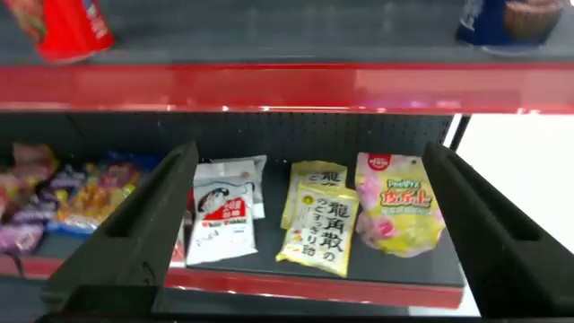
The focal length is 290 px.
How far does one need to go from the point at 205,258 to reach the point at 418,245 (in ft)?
1.33

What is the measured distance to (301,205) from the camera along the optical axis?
0.63 metres

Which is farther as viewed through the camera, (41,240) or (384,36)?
(41,240)

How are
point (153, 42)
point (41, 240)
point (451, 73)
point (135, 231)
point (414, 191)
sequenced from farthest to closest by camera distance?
point (41, 240) → point (414, 191) → point (153, 42) → point (451, 73) → point (135, 231)

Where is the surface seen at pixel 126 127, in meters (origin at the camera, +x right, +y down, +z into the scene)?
(-0.401, -0.090, 0.731)

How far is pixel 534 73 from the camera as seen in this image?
0.23 metres

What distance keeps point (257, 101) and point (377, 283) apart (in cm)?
43.7

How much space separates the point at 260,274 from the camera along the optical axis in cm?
56.2

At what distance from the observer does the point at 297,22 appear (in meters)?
0.32

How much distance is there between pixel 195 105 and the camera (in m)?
0.27

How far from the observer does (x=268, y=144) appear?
0.73 meters

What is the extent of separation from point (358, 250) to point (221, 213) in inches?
11.17

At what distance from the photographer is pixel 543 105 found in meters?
0.24

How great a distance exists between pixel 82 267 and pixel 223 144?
683 mm

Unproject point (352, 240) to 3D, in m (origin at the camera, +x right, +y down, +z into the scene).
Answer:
(0.127, 0.153, 0.598)

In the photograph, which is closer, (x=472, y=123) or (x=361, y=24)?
(x=361, y=24)

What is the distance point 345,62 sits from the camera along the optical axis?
0.798 feet

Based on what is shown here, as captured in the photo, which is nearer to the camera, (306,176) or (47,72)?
(47,72)

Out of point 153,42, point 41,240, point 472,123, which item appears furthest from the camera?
point 472,123

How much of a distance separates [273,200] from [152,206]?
1.940 feet

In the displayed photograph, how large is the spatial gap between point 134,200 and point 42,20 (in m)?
0.25

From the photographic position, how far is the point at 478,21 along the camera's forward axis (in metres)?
0.23

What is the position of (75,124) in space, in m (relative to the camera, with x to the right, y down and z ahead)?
(-0.536, -0.101, 0.741)
